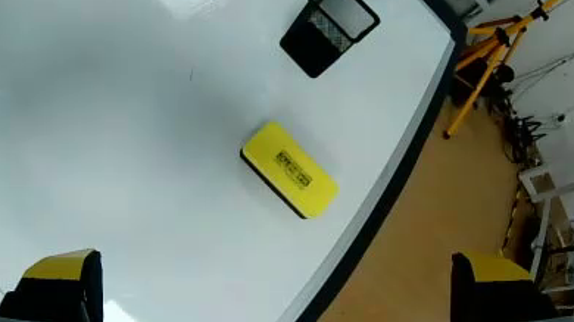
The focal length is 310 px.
Operator: What's the grasp width for the yellow eraser at 274,153? (Unit: inches) Return JSON.
Robot: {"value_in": 2.0}
Operator: Please, the length of the yellow eraser at 274,153? (Unit: inches) Return JSON.
Robot: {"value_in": 4.3}
